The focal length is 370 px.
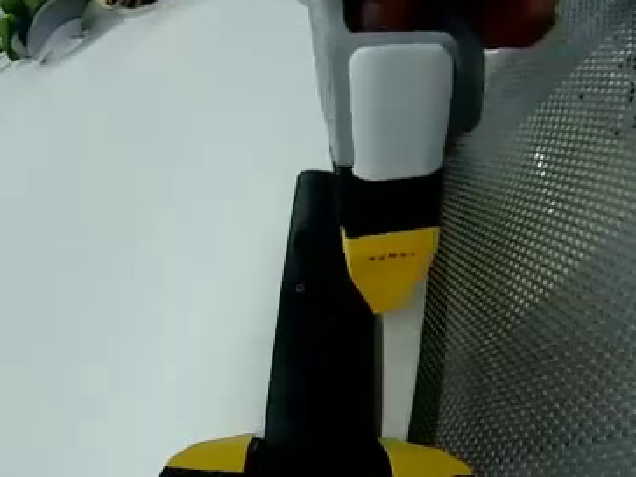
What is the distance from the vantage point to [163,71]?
0.964 feet

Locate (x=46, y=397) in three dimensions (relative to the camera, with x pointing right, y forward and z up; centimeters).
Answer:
(-12.8, 12.7, -7.3)

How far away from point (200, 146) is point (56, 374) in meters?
0.157

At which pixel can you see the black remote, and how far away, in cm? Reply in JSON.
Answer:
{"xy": [318, 330], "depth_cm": 13.0}

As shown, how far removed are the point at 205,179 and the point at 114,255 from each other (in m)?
0.067

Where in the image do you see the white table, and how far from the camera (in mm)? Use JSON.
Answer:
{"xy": [58, 330], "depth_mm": 148}

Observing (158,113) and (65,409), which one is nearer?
(65,409)

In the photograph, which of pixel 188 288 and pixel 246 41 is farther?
pixel 246 41

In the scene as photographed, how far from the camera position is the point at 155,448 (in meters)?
0.118

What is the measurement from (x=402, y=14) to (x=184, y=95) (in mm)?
251

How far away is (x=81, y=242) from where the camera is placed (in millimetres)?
179

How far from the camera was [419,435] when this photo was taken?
0.398 ft

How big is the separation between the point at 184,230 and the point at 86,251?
6.1 centimetres

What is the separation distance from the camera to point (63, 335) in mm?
146

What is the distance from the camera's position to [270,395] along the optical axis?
0.386 feet

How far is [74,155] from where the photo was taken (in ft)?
0.749

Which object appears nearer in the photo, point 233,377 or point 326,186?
point 233,377

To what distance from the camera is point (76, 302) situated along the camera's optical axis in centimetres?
15.7

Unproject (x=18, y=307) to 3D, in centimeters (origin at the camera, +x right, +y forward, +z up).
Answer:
(-16.8, 15.4, -3.7)
